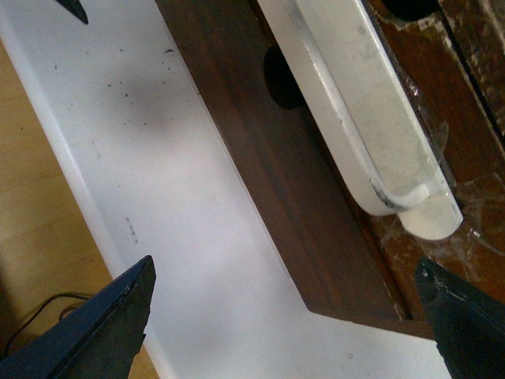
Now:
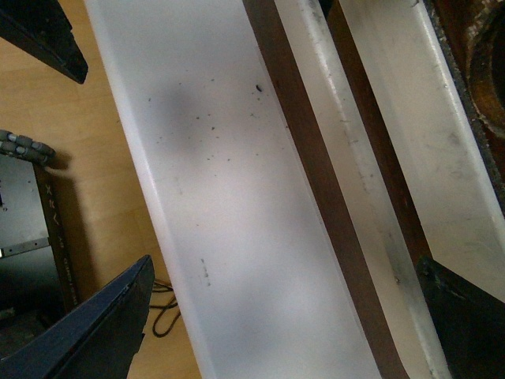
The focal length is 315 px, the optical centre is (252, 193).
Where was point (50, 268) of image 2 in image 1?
out of view
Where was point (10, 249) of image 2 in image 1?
out of view
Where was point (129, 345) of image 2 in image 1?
on the gripper
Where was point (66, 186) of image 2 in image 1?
out of view
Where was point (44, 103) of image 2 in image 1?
out of view
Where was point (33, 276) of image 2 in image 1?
out of view
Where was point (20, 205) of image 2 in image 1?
out of view
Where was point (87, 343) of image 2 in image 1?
on the gripper
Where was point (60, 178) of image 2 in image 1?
out of view
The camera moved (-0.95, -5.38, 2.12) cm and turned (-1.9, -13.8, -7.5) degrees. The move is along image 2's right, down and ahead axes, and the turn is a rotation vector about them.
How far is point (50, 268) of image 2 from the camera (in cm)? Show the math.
Same point in image 1: out of view, so can't triangulate
Depth ≈ 75.7 cm
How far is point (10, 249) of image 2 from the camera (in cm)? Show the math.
Same point in image 1: out of view, so can't triangulate
Depth ≈ 74.3 cm
